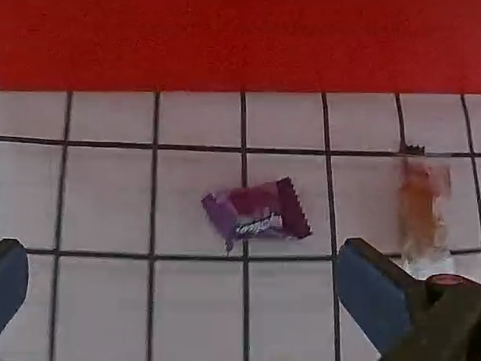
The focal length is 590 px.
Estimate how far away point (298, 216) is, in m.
0.236
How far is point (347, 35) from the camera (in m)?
0.208
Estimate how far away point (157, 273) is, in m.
0.228
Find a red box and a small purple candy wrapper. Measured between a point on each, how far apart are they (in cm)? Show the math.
Red box: at (56, 16), depth ≈ 19.3 cm
Small purple candy wrapper: at (269, 209), depth ≈ 23.3 cm
Gap across the image ≈ 10.6 cm
Depth gap = 23.3 - 19.3 = 4.0 cm
Total distance = sqrt(gap across the image^2 + depth gap^2) = sqrt(10.6^2 + 4.0^2) = 11.3 cm
